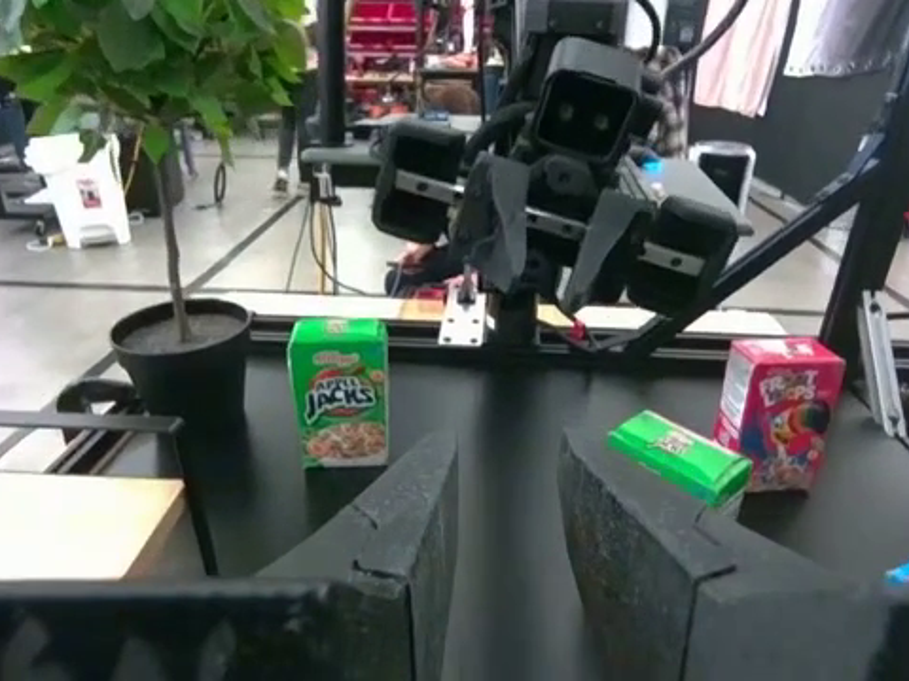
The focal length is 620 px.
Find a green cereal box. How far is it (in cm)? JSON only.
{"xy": [338, 347], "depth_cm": 47.9}
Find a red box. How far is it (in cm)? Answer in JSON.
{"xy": [783, 379], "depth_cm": 46.2}
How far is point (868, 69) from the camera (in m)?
3.806
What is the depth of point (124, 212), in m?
3.554
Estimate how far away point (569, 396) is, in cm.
63.3
